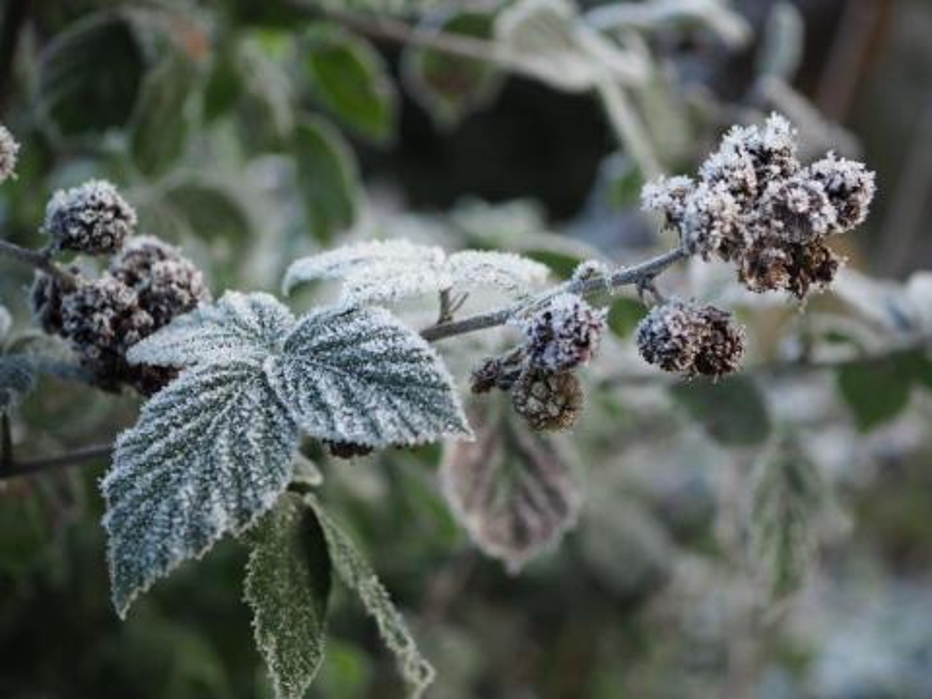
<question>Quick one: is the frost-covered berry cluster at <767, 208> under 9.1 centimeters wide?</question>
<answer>Yes.</answer>
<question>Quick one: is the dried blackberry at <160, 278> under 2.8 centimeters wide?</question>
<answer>Yes.</answer>
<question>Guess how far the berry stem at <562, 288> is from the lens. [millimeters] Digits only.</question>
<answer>320</answer>
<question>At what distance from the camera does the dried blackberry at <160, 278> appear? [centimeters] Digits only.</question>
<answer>34.1</answer>
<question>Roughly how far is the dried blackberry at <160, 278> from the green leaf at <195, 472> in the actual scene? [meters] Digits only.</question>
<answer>0.054</answer>
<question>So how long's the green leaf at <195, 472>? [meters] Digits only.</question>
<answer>0.046</answer>
